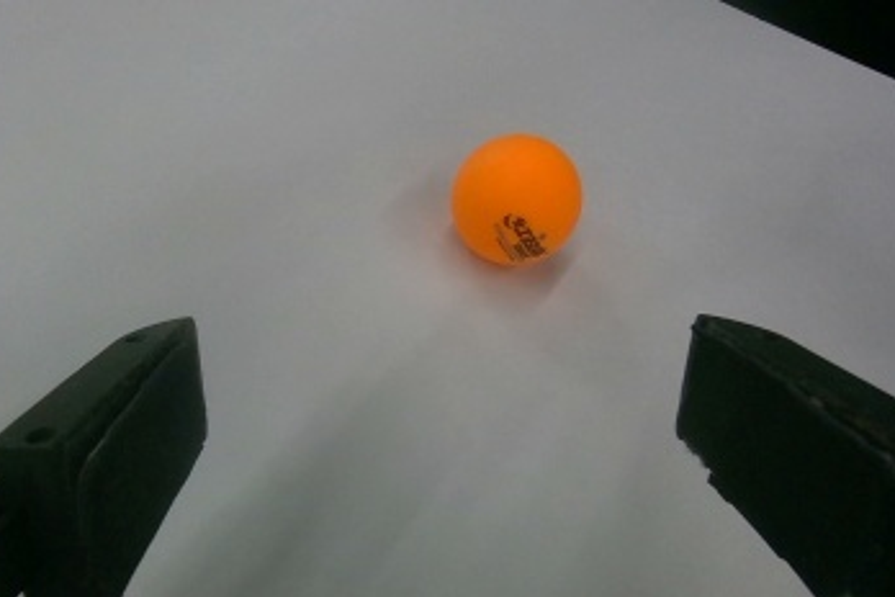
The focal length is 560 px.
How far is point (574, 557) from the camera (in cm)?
13.6
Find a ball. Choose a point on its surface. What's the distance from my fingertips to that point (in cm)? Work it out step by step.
Where the fingertips would meet: at (433, 346), depth: about 11.4 cm
Ball: at (515, 196), depth: about 15.8 cm
Forward = object depth - fingertip depth = 15.8 - 11.4 = 4.4 cm
Right of the fingertips: about 2.7 cm
Down from the fingertips: about -3.9 cm
Distance = sqrt(forward^2 + right^2 + down^2) = sqrt(4.4^2 + 2.7^2 + (-3.9)^2) = 6.5 cm
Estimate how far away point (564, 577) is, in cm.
13.3
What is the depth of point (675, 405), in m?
0.165
